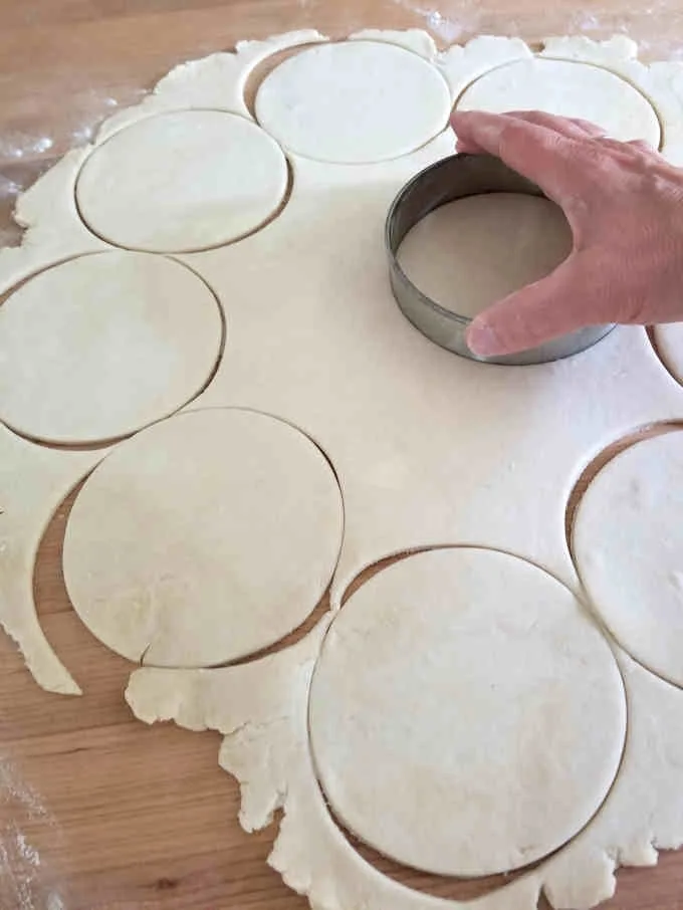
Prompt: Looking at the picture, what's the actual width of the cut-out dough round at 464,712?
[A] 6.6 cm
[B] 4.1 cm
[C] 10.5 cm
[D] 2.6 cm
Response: [C] 10.5 cm

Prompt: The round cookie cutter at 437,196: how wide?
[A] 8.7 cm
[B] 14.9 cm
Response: [A] 8.7 cm

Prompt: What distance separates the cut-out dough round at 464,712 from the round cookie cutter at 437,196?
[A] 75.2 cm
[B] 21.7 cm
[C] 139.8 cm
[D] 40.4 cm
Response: [B] 21.7 cm

